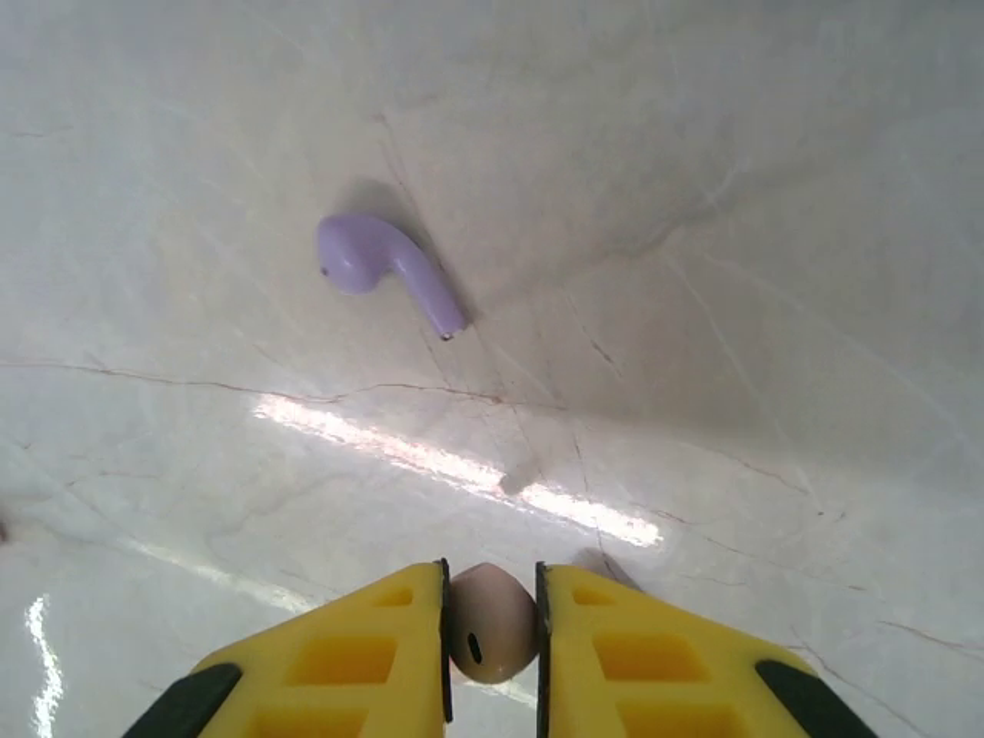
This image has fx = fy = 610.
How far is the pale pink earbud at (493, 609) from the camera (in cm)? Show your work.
True size ≈ 1.6 cm
Endpoints: (493, 565), (493, 683)
Size in the image = 683 − 565 = 118 px
Distance = focal length × true size ÷ size in the image = 610 × 1.6 ÷ 118 = 8.3 cm
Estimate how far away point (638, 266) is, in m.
0.109
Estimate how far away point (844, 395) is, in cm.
10.7
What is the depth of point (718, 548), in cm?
12.2
